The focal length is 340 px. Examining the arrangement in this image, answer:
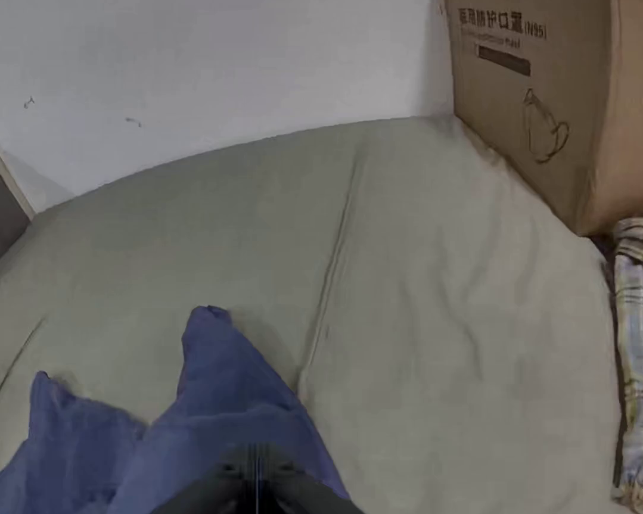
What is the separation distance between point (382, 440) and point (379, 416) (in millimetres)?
23

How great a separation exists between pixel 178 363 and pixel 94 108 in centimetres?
91.3

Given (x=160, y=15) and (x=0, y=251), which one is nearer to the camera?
(x=160, y=15)

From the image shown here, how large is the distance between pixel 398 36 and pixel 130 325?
3.033ft

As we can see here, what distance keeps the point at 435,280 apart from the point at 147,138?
0.919m

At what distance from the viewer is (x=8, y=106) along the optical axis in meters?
0.731

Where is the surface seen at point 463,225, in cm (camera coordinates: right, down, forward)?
(21.2, -5.1, 48.4)

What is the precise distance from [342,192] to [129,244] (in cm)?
42.0

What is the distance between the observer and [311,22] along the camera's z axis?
30.06 inches

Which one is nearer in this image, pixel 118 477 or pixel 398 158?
pixel 118 477

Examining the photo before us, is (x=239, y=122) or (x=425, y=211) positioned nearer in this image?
(x=425, y=211)

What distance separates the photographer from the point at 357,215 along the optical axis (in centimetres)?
53.6

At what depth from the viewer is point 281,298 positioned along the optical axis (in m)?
0.414

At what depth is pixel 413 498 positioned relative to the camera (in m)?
0.218

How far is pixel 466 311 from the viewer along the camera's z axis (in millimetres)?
360

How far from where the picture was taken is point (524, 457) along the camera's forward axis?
0.227 m

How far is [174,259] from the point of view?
0.517 meters

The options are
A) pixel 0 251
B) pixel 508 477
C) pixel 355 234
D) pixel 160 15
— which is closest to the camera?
pixel 508 477

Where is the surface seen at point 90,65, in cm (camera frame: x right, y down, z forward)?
(-62.6, -59.6, 73.8)

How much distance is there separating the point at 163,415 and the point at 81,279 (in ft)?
1.333

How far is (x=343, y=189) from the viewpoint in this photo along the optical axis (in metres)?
0.610

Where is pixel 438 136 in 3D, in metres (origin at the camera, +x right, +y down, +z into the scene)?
(0.289, -0.294, 0.772)

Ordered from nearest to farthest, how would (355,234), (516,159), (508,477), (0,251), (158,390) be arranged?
(508,477), (158,390), (355,234), (516,159), (0,251)
